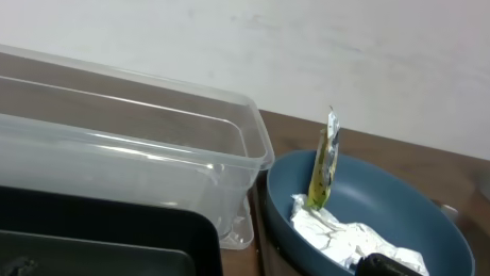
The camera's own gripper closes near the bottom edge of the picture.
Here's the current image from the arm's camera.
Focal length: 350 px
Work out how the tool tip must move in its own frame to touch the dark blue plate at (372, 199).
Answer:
Right 210 millimetres, down 159 millimetres and forward 273 millimetres
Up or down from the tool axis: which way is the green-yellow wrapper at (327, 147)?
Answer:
Down
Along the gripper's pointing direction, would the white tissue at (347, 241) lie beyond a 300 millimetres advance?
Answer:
No
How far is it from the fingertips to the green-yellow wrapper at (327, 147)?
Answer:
322 millimetres
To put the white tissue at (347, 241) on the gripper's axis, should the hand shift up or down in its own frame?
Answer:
Down
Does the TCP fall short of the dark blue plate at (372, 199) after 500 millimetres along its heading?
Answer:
No
